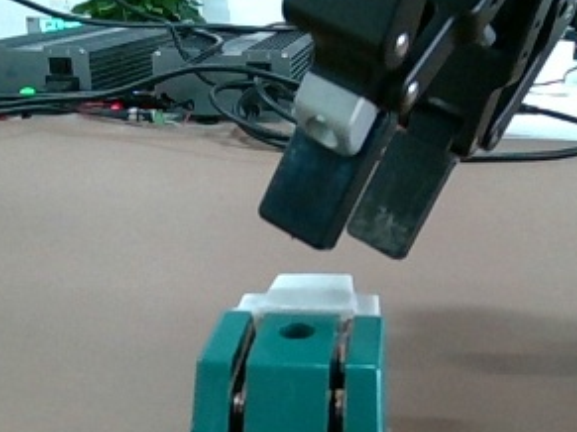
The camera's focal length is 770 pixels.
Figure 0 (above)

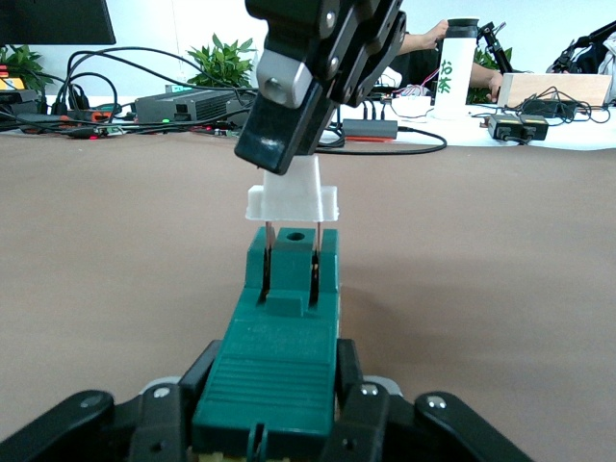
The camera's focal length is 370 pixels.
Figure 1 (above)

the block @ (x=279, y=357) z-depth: 5.3 inches
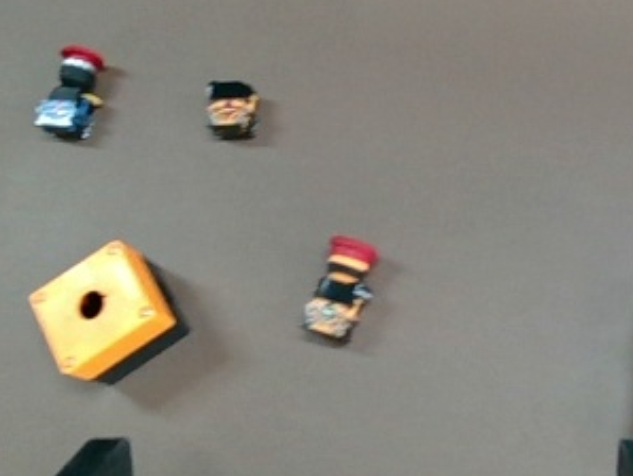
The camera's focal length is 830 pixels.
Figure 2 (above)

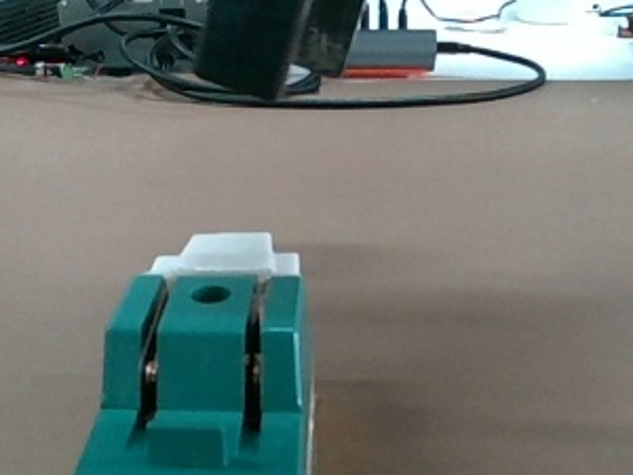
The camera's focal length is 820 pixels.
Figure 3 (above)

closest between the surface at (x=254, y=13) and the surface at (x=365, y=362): the surface at (x=254, y=13)
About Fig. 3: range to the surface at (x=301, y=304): 7.2 inches
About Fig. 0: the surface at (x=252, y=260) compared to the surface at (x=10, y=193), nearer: the surface at (x=252, y=260)
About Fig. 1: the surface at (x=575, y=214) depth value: 13.4 inches
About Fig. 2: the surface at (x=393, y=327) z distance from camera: 25.0 inches
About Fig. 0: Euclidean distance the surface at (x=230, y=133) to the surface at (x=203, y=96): 2.5 inches
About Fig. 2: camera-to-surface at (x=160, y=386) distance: 26.5 inches
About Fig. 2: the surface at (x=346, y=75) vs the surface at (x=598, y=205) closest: the surface at (x=598, y=205)
